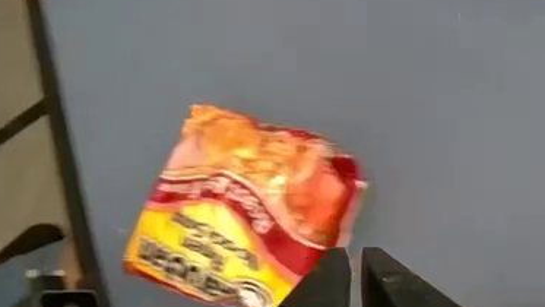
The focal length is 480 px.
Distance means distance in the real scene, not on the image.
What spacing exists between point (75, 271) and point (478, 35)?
0.298m

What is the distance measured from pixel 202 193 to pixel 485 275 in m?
0.150

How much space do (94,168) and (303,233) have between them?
193mm

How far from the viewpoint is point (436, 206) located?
0.778ft

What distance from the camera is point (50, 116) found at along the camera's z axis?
392 mm

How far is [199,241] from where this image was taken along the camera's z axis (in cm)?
24.8

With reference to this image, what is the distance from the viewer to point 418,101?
25.7cm

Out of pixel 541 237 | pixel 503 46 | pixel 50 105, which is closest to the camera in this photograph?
pixel 541 237

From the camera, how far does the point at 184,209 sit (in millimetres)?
262

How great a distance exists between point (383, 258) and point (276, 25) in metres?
0.242

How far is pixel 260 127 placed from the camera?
26.9 centimetres

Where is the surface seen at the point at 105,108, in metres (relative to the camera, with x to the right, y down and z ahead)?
(-0.120, -0.032, 0.365)

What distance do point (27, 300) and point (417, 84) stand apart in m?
0.250

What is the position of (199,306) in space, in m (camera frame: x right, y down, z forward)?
(-0.043, 0.091, 0.284)

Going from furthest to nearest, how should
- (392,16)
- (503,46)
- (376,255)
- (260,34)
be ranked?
(260,34) > (392,16) > (503,46) > (376,255)

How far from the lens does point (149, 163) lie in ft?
1.090

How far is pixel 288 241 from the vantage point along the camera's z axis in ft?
0.741

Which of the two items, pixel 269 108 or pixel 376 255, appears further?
pixel 269 108

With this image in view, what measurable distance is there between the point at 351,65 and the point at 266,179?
89mm

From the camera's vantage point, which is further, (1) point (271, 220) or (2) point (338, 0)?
(2) point (338, 0)

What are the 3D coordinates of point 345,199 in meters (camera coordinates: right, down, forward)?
(0.035, 0.022, 0.225)

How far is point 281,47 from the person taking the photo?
30.8 centimetres

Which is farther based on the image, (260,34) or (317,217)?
(260,34)
